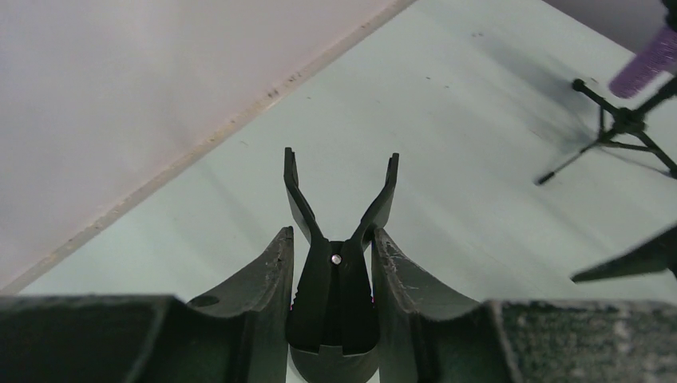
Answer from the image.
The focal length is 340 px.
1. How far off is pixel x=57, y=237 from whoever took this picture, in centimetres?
45.3 cm
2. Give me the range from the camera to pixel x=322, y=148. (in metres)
0.509 m
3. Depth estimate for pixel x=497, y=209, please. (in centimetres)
46.5 cm
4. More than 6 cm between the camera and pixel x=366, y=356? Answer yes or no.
yes
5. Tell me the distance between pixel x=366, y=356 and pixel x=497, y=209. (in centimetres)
41.8 cm
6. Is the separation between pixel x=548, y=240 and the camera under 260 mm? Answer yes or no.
no
